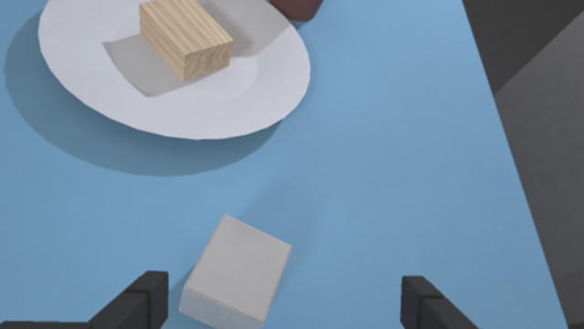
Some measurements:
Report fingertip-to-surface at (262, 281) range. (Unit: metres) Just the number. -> 0.061
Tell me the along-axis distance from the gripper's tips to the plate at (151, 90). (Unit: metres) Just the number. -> 0.166
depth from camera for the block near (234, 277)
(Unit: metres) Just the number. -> 0.171
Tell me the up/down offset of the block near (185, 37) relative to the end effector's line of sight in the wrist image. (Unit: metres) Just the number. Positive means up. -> 0.136
